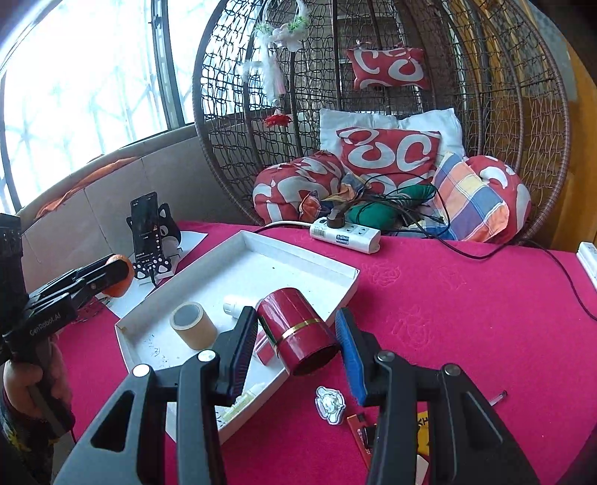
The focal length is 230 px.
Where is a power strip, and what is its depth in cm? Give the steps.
Pixel: (344, 233)
Opposite edges: (310, 226), (379, 243)
Apparent span = √((379 − 310)² + (243 − 226)²) = 71 px
Real span ≈ 13.4 cm
Distance = focal length × real span / apparent span = 230 × 13.4 / 71 = 43.4 cm
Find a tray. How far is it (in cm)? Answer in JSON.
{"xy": [350, 287], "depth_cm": 28.6}
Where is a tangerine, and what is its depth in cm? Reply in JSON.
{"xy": [121, 287], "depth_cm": 16.7}
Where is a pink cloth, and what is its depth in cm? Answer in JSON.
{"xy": [466, 299], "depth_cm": 26.3}
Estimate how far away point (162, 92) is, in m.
0.61
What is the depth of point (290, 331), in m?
0.10
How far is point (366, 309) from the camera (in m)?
0.30
